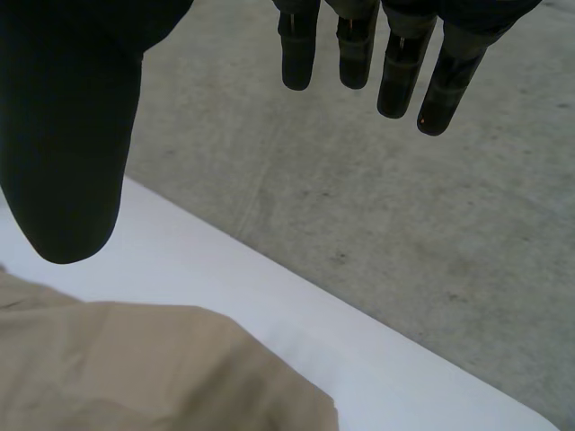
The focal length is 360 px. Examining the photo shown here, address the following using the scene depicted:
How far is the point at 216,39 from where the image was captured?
691 mm

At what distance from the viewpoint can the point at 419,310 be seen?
0.630 meters

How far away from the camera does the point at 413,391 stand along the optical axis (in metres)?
0.541

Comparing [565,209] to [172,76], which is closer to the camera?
[565,209]

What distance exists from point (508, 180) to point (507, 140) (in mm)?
62

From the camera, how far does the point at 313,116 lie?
64.7 centimetres

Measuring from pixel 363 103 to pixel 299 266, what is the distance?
0.324 meters

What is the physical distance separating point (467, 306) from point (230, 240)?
1.486 ft

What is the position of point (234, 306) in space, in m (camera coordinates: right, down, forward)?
(-0.080, 0.149, 0.561)

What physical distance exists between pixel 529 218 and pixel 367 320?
0.314 metres

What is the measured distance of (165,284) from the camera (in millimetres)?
561

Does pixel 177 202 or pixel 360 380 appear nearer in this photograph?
pixel 360 380

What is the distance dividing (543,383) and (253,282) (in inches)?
20.02

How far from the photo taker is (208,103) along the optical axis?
71.6 cm

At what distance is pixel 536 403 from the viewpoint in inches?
23.04

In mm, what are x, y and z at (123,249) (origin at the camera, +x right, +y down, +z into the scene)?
(-272, 62, 597)

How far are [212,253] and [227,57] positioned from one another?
15.04 inches

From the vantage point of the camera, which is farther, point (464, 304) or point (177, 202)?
point (177, 202)

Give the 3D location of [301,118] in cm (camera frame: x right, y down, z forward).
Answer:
(3.1, -17.5, 65.5)

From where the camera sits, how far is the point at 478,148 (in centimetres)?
56.2

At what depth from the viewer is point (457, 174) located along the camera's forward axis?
1.896ft
